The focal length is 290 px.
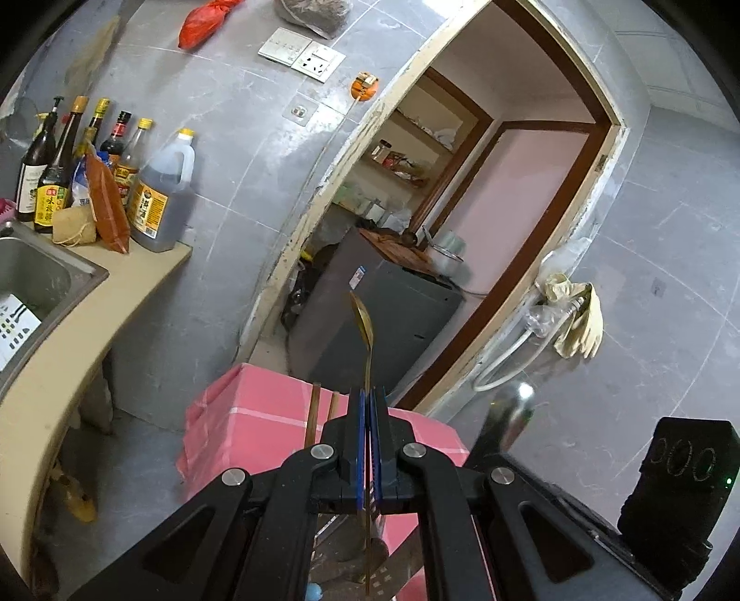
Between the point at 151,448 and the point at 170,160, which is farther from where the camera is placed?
the point at 151,448

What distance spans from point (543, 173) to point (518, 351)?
940 mm

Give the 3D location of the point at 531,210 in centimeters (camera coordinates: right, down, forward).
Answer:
(78.5, -52.9, 111.0)

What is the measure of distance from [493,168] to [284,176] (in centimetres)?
151.2

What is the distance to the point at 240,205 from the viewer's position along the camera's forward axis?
54.3 centimetres

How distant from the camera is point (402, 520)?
316 mm

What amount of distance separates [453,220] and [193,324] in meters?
1.587

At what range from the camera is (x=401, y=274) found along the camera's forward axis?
3.706ft

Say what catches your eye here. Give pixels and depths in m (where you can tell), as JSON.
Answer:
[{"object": "counter", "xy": [83, 319]}, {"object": "gold spoon", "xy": [363, 323], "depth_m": 0.147}]

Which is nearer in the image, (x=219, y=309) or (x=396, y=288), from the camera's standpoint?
(x=219, y=309)

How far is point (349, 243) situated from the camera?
1.388m

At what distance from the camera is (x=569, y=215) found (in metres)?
0.751

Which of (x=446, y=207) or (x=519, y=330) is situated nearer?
(x=519, y=330)

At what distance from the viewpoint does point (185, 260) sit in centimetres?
57.0

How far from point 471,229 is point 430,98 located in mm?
1085

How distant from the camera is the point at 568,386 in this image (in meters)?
0.717

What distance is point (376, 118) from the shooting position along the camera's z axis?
511 mm

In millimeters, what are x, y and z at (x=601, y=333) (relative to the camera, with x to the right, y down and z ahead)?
(730, 35, 657)
